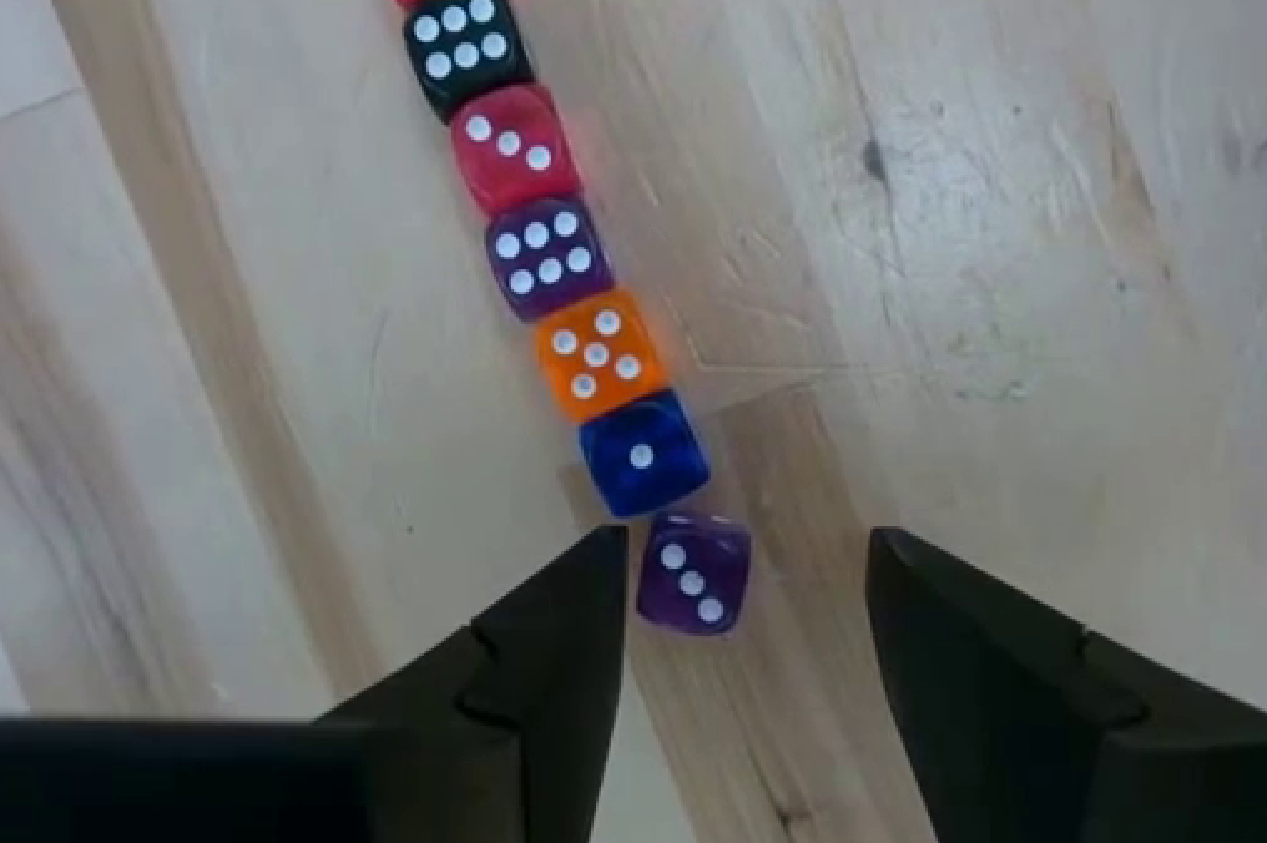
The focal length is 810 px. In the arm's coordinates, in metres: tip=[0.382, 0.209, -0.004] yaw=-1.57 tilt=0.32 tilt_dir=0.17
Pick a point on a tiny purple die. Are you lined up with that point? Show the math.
Tiny purple die: at (694, 574)
Where the gripper would land: (753, 556)
Gap right in the picture ~ -0.008 m
Gap up in the picture ~ -0.002 m
Picture right, in the arm's axes = (cos(yaw), sin(yaw)) = (cos(-1.57), sin(-1.57)) = (0.001, -1.000)
Picture up, in the arm's axes = (-sin(yaw), cos(yaw)) = (1.000, 0.001)
Move = gap right * picture right + gap up * picture up = -0.008 * (0.001, -1.000) + (-0.002) * (1.000, 0.001) = (-0.002, 0.008) m
Goal = tip + move = (0.382, 0.209) + (-0.002, 0.008) = (0.380, 0.217) m
Distance to move = sqrt((-0.002)**2 + 0.008**2) = 0.008 m
Lined up (within 0.02 m)? 0.008 < 0.02, so yes
